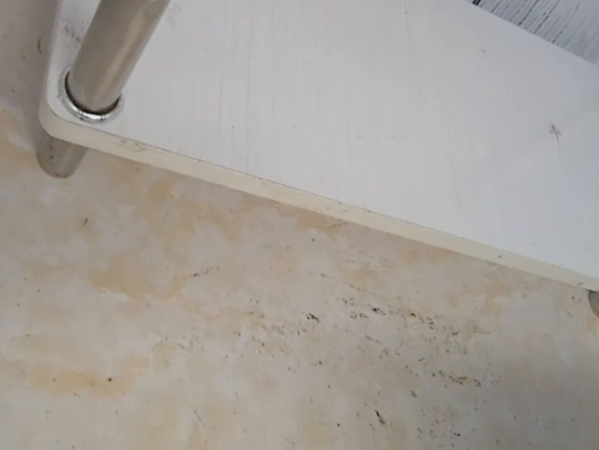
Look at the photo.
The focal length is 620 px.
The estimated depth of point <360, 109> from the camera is fifteen inches.
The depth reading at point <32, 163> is twelve inches.
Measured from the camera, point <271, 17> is fourteen inches away.
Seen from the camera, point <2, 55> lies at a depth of thirteen inches.
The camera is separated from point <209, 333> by fourteen inches.
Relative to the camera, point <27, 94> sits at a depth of thirteen inches.
